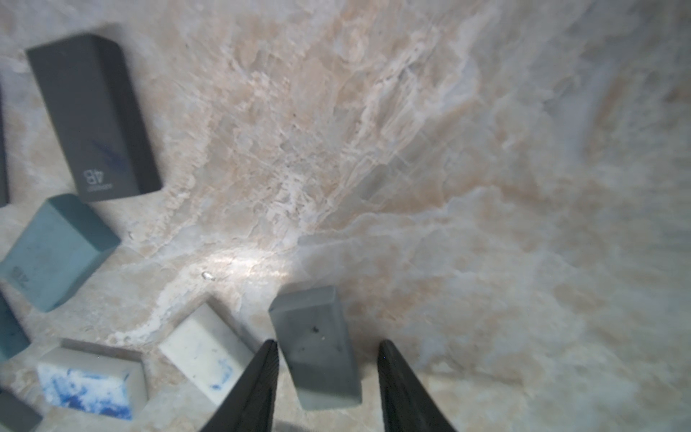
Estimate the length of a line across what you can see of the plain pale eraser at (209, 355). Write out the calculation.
Actual size ≈ 2.5 cm
Edge pixels: (187, 377), (233, 332)
Size in pixels = √((233 - 187)² + (377 - 332)²) = 64 px
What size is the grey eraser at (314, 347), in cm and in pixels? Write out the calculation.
Actual size ≈ 4.5 cm
Edge pixels: (300, 291), (331, 408)
Size in pixels = √((331 - 300)² + (408 - 291)²) = 121 px
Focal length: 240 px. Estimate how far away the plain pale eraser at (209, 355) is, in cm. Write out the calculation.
Depth = focal length · actual size / size in pixels = 240 · 2.5 / 64 = 9.4 cm
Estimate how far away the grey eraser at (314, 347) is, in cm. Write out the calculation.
Depth = focal length · actual size / size in pixels = 240 · 4.5 / 121 = 8.9 cm
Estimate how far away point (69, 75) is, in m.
0.07
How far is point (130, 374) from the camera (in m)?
0.11
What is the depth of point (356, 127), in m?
0.08
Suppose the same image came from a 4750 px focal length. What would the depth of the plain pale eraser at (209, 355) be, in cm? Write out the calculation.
Depth = focal length · actual size / size in pixels = 4750 · 2.5 / 64 = 185.5 cm
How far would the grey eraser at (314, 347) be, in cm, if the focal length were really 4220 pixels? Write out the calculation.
Depth = focal length · actual size / size in pixels = 4220 · 4.5 / 121 = 156.9 cm
